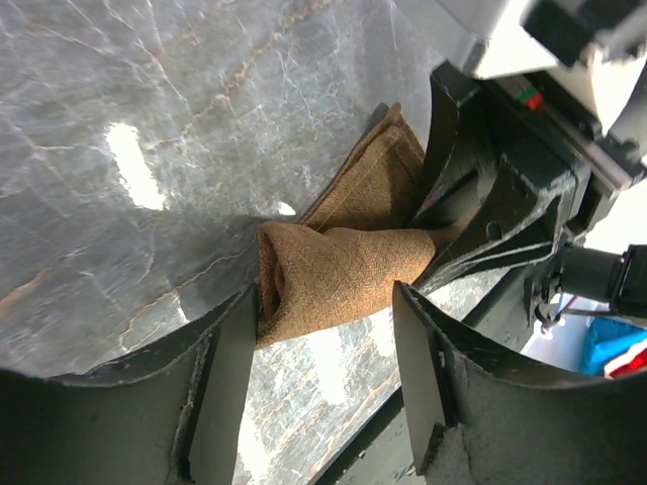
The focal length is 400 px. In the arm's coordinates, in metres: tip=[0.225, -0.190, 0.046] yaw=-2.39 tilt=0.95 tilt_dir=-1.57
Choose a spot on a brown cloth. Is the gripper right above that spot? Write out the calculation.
Brown cloth: pixel (331, 267)
Spot straight below the gripper: (310, 288)
Error right in the image ≈ 0.013 m
Error up in the image ≈ 0.005 m
Image right, in the arm's axes = (cos(yaw), sin(yaw)) = (cos(-2.39), sin(-2.39)) = (-0.731, -0.683)
Image up, in the arm's axes = (-sin(yaw), cos(yaw)) = (0.683, -0.731)
Move = error right × image right + error up × image up = 0.013 × (-0.731, -0.683) + 0.005 × (0.683, -0.731) = (-0.006, -0.013) m
Target = tip + move = (0.225, -0.190) + (-0.006, -0.013) = (0.219, -0.203) m
Distance to move = √((-0.006)² + (-0.013)²) = 0.014 m
Lined up (within 0.02 m)? 0.014 < 0.02, so yes
